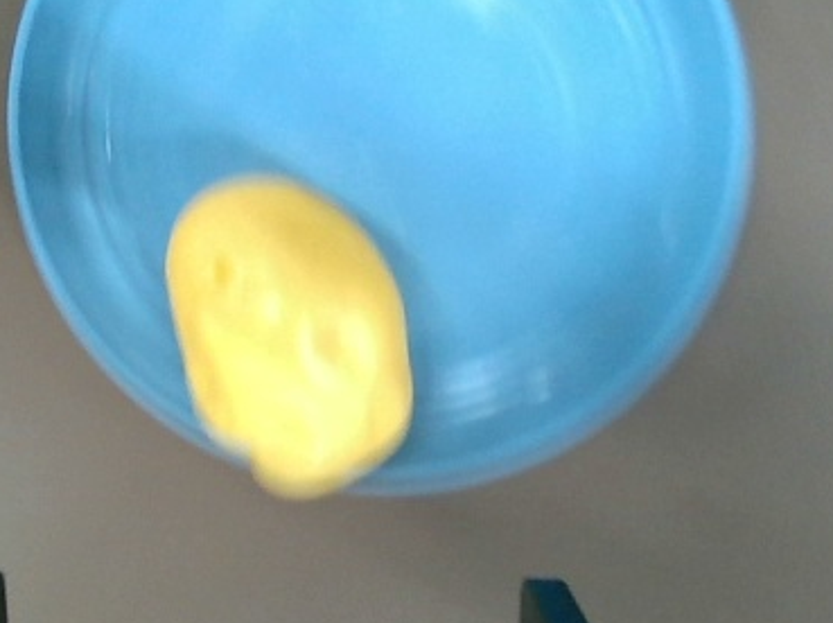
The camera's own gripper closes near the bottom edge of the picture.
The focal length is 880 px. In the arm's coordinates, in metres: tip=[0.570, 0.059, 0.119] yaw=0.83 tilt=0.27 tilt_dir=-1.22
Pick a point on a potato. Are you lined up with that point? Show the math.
Potato: at (290, 330)
Where the gripper would land: (319, 408)
Error right in the image: about -0.008 m
Error up in the image: about 0.021 m
Image right, in the arm's axes = (cos(yaw), sin(yaw)) = (cos(0.83), sin(0.83)) = (0.675, 0.738)
Image up, in the arm's axes = (-sin(yaw), cos(yaw)) = (-0.738, 0.675)
Move = error right * image right + error up * image up = -0.008 * (0.675, 0.738) + 0.021 * (-0.738, 0.675) = (-0.021, 0.008) m
New position = tip + move = (0.570, 0.059) + (-0.021, 0.008) = (0.549, 0.067) m
Length of the move = sqrt((-0.021)^2 + 0.008^2) = 0.022 m
Lined up (within 0.02 m)? 0.022 >= 0.02, so no
